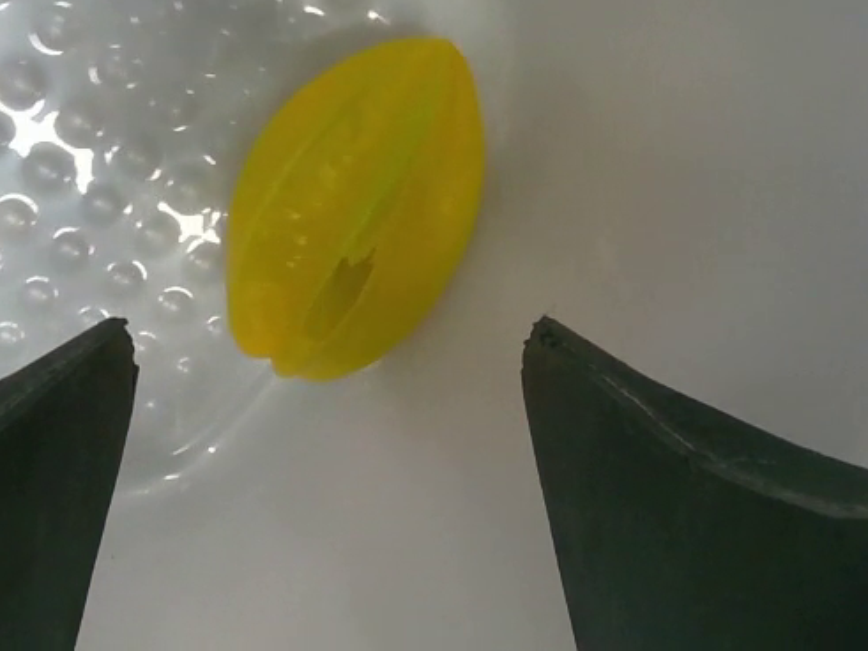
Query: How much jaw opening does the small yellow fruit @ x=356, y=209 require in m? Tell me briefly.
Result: Best guess: 0.066 m.
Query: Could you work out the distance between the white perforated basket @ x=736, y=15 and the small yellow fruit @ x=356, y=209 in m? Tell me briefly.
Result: Just about 0.091 m.
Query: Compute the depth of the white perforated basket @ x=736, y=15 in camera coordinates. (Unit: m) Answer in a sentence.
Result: It's about 0.131 m away.
